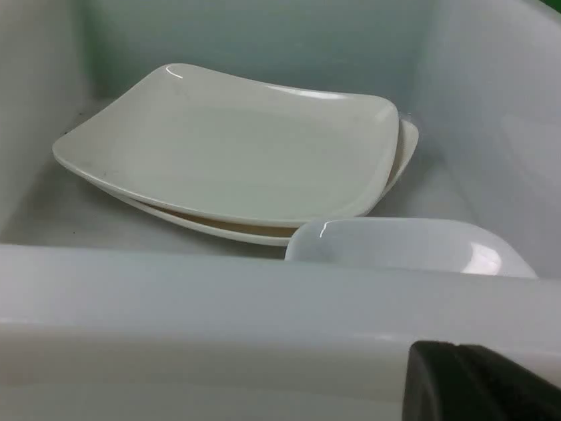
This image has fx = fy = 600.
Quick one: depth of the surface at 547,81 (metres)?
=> about 0.40 m
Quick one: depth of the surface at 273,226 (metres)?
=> about 0.38 m
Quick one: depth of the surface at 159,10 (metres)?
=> about 0.59 m
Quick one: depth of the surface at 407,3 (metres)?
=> about 0.59 m
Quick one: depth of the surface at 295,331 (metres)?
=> about 0.15 m
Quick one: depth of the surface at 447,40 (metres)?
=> about 0.56 m
